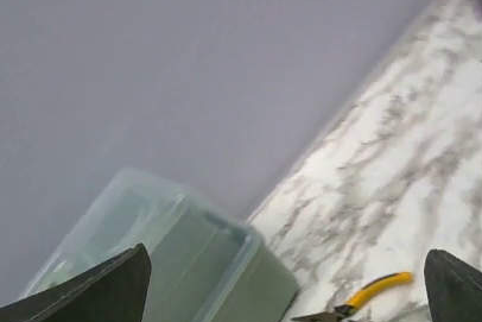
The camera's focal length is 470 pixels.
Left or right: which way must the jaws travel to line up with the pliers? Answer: right
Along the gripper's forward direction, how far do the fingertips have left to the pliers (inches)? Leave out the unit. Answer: 6.0
